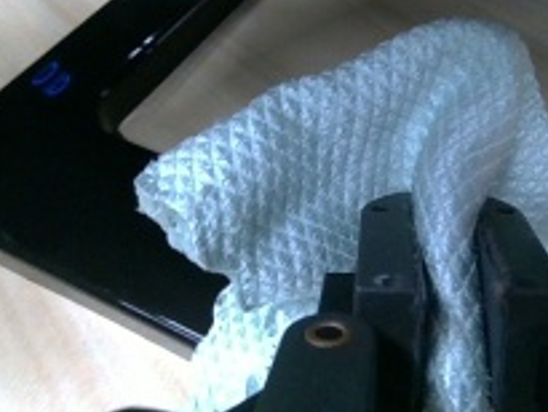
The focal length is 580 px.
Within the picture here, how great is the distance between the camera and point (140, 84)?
0.604ft

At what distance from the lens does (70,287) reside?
0.471 ft

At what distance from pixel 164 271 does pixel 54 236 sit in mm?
33

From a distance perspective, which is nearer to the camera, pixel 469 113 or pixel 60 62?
pixel 469 113

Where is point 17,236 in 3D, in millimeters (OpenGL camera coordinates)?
(-59, -7, -150)

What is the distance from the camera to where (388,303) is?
0.234ft

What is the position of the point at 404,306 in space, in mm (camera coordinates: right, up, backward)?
(16, -12, -71)

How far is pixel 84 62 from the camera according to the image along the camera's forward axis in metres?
0.18

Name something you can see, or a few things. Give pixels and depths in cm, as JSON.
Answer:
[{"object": "white waffle-textured cloth", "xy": [415, 129], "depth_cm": 10.7}]

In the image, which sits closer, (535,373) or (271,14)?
(535,373)

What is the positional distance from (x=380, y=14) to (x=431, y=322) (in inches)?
5.55

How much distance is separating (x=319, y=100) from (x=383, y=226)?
0.095 feet

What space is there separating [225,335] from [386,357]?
38 mm

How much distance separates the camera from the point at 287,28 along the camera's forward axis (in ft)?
0.65

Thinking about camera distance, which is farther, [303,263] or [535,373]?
[303,263]

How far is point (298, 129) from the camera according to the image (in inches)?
4.09

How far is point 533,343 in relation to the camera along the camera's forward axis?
6.7 cm

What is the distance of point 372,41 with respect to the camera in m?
0.19
